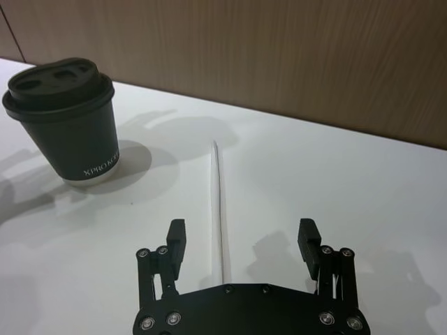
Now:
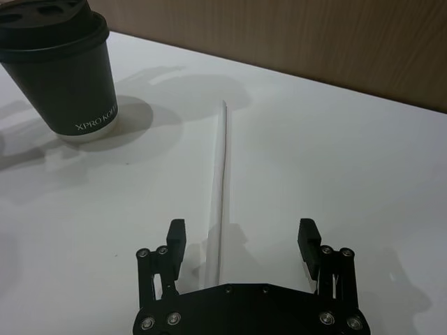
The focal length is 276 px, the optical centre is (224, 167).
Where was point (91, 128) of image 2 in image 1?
[97, 173]
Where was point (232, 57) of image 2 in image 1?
[218, 100]
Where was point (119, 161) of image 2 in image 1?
[124, 201]
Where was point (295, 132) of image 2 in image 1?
[280, 166]
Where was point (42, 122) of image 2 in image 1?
[50, 169]
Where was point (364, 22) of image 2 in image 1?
[330, 69]
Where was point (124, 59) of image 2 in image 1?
[119, 106]
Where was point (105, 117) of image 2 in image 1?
[109, 162]
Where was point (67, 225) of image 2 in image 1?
[81, 264]
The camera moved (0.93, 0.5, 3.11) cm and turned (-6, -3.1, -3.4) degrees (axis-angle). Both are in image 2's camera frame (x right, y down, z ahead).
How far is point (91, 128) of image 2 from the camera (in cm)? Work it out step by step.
In image 1: (97, 173)
Lens distortion: small
Corrected for the turn = (97, 173) rotated by (6, 3.1, 3.4) degrees = (115, 137)
Parallax in x = 115 - 91 = 24 px
Pixels from centre = 115 - 224 = -109 px
Depth = (focal length × move right - pixels from centre × move ahead) / parallax = (276 × 0.93 - (-109) × 3.11) / 24 = (256.68 - (-338.99)) / 24 = 595.67 / 24 = 24.8 cm
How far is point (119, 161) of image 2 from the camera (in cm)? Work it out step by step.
In image 1: (124, 201)
Lens distortion: small
Corrected for the turn = (124, 201) rotated by (6, 3.1, 3.4) degrees = (140, 166)
Parallax in x = 140 - 119 = 21 px
Pixels from centre = 140 - 224 = -84 px
Depth = (focal length × move right - pixels from centre × move ahead) / parallax = (276 × 0.93 - (-84) × 3.11) / 21 = (256.68 - (-261.24)) / 21 = 517.92 / 21 = 24.7 cm
